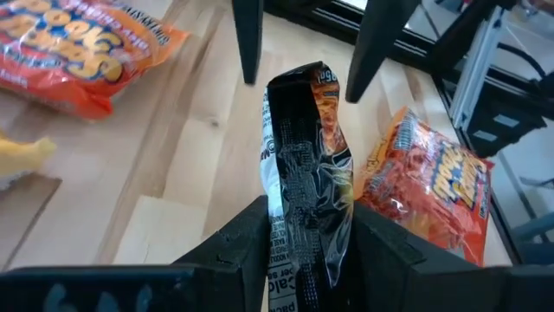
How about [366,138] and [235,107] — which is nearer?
[235,107]

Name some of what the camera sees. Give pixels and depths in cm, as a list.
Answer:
- dark packet (302, 251): 8.2 cm

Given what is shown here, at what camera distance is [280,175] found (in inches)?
3.60

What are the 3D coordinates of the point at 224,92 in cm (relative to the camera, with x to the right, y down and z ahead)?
(-5.0, -6.0, 25.4)

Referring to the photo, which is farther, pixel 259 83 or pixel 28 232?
pixel 259 83

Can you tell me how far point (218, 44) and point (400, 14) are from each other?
223mm

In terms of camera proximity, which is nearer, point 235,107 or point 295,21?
point 235,107

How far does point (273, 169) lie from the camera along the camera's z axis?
0.09 metres

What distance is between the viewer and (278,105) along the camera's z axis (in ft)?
0.34

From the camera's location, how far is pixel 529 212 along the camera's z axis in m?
1.61

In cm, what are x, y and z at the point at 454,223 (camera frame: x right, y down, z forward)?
(13.3, 4.9, 21.1)

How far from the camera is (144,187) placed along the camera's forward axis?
0.18 m

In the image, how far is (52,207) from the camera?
15.8cm

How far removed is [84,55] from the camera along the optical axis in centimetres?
18.0

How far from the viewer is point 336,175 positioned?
0.298 ft

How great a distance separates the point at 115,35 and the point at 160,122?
6.8 centimetres

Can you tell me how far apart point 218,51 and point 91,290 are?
0.920 feet

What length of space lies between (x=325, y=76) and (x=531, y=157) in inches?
102.68
